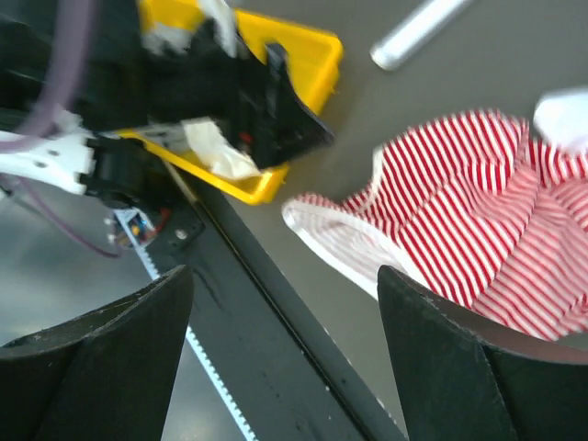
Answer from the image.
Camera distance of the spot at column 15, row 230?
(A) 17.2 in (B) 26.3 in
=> B
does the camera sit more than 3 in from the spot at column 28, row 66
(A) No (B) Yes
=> B
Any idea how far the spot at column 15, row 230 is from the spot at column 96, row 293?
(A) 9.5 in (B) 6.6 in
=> A
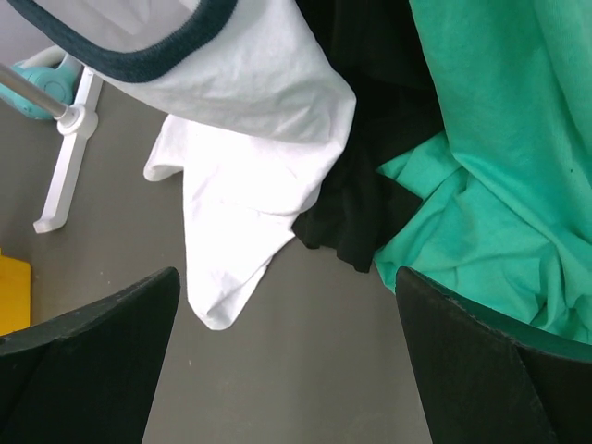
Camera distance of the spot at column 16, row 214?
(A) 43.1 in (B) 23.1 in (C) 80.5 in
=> B
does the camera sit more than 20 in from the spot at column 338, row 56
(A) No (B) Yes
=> A
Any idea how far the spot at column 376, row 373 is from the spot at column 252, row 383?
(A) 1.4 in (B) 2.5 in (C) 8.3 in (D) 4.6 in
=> D
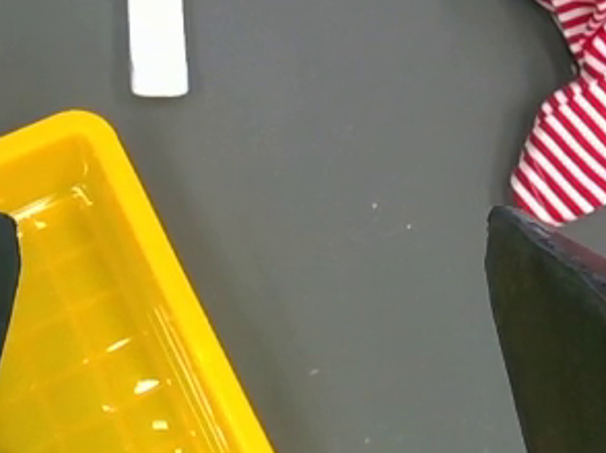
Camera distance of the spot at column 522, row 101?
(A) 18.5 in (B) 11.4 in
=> A
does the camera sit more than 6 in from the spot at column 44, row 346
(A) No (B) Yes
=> B
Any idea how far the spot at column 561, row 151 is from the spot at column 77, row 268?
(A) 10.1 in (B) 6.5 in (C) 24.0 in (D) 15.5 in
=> A
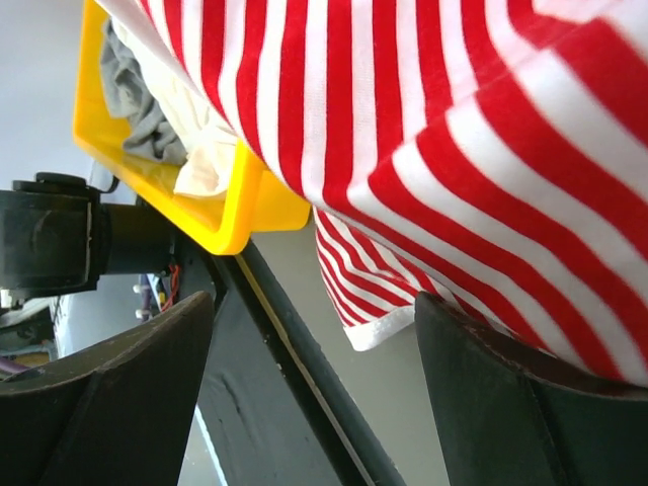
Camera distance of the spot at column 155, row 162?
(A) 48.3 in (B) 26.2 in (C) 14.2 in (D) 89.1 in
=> C
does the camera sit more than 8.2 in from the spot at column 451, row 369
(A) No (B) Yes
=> A
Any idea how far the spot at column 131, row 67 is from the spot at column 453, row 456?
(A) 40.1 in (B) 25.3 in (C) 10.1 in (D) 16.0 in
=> D
